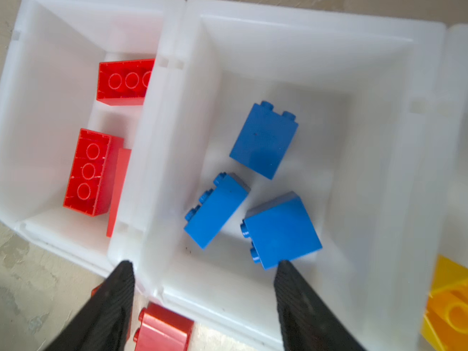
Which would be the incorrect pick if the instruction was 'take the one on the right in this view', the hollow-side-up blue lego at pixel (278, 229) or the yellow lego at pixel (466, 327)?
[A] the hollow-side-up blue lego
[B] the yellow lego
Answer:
[A]
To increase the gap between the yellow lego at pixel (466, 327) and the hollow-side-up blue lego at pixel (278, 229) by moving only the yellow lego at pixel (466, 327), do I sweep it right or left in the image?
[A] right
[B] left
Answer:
[A]
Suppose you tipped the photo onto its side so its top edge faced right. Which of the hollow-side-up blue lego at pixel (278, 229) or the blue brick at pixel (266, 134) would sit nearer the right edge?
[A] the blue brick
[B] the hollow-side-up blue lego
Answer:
[A]
